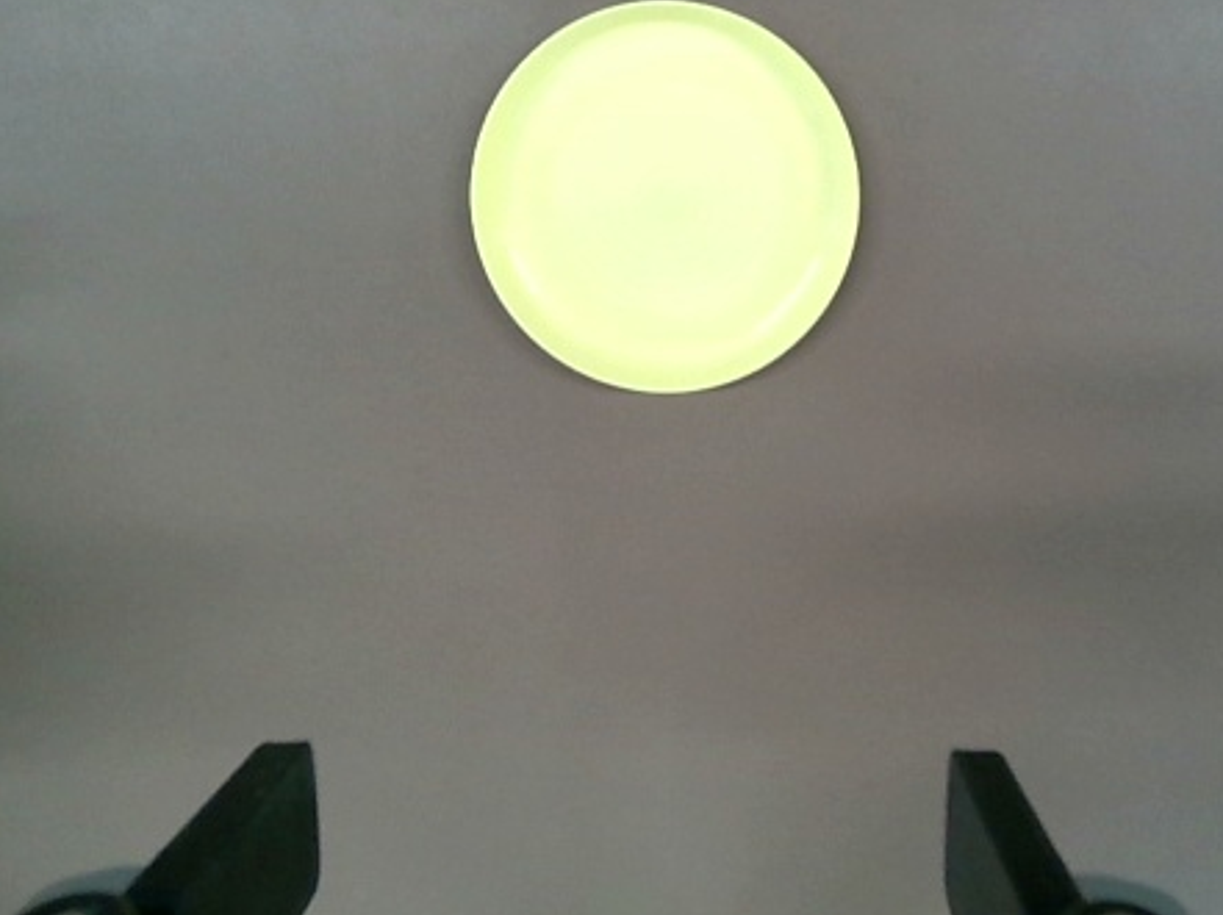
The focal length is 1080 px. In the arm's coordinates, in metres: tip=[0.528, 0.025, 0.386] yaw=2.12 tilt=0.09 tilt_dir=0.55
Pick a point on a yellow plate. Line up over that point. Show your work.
Yellow plate: at (664, 198)
Going straight down, the gripper lands at: (685, 349)
Offset right in the image ≈ -0.009 m
Offset up in the image ≈ 0.075 m
Image right, in the arm's axes = (cos(yaw), sin(yaw)) = (cos(2.12), sin(2.12)) = (-0.522, 0.853)
Image up, in the arm's axes = (-sin(yaw), cos(yaw)) = (-0.853, -0.522)
Move = offset right · image right + offset up · image up = -0.009 · (-0.522, 0.853) + 0.075 · (-0.853, -0.522) = (-0.059, -0.047) m
Target = tip + move = (0.528, 0.025) + (-0.059, -0.047) = (0.469, -0.022) m
Length of the move = √((-0.059)² + (-0.047)²) = 0.075 m
Lined up already (within 0.02 m)? 0.075 ≥ 0.02, so no
